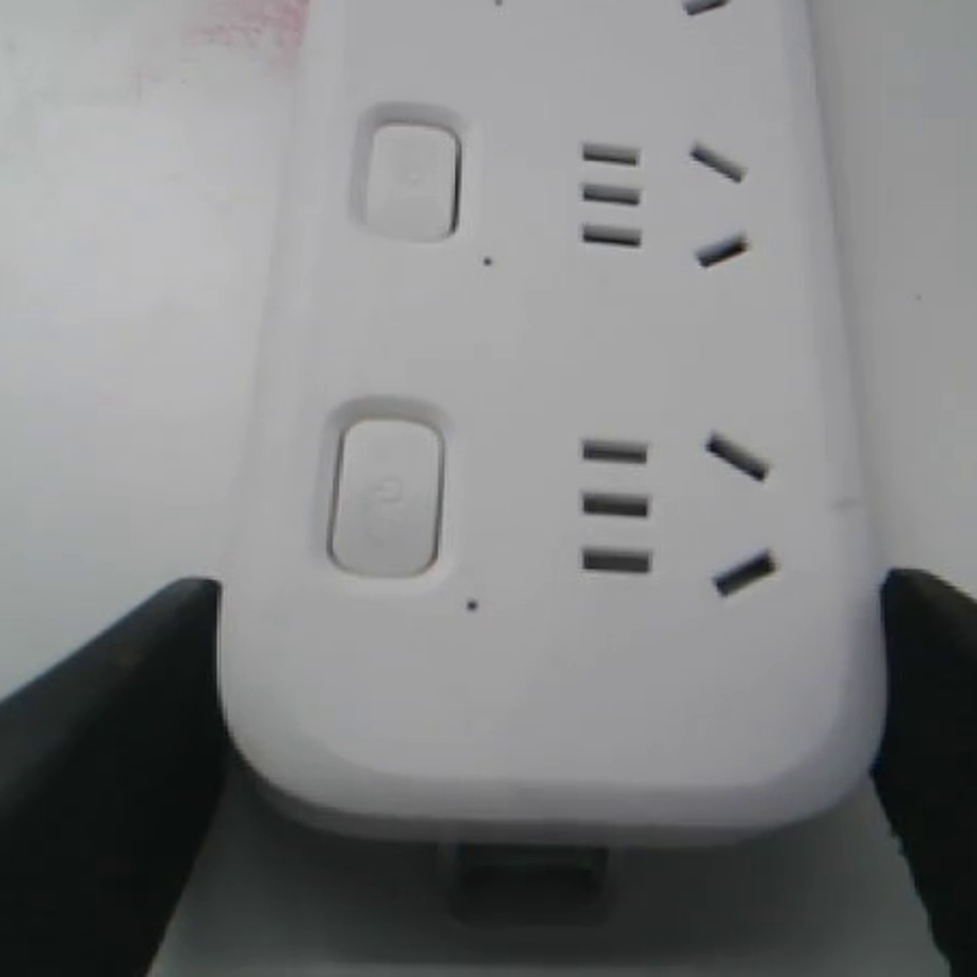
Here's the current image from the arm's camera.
Which way, left or right in the camera view, would the power strip need to slide to close the horizontal gap with the switch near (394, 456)?
left
After turning the image a quarter turn clockwise, would the power strip sit above or below the switch?
below
